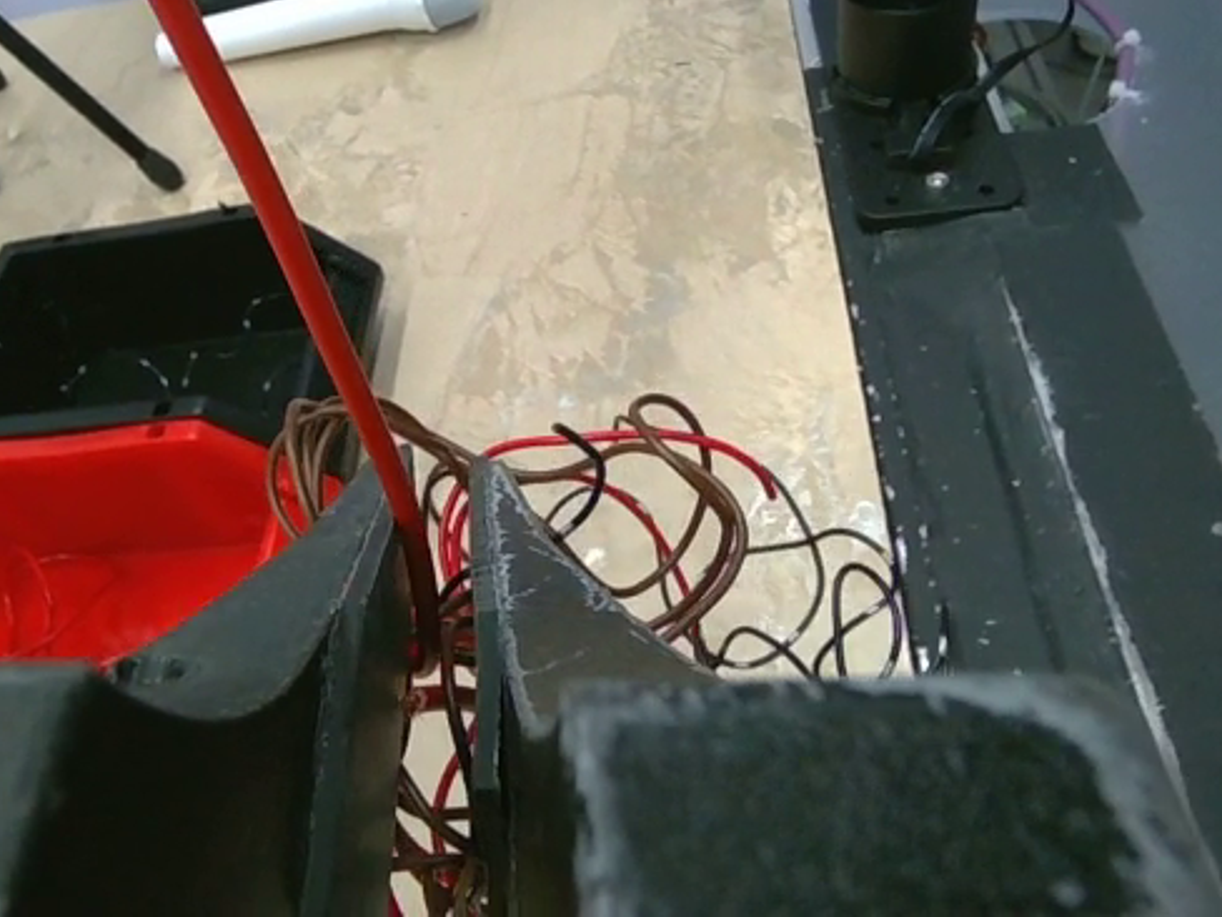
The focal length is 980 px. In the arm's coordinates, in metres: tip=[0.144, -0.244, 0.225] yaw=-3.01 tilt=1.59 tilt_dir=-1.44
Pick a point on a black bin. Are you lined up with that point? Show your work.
Black bin: at (164, 316)
Going straight down, the gripper lands at: (639, 861)
Error right in the image ≈ -0.207 m
Error up in the image ≈ 0.252 m
Image right, in the arm's axes = (cos(yaw), sin(yaw)) = (cos(-3.01), sin(-3.01)) = (-0.991, -0.131)
Image up, in the arm's axes = (-sin(yaw), cos(yaw)) = (0.131, -0.991)
Move = error right * image right + error up * image up = -0.207 * (-0.991, -0.131) + 0.252 * (0.131, -0.991) = (0.238, -0.223) m
Target = tip + move = (0.144, -0.244) + (0.238, -0.223) = (0.382, -0.467) m
Distance to move = sqrt(0.238^2 + (-0.223)^2) = 0.326 m
Lined up (within 0.02 m)? 0.326 >= 0.02, so no
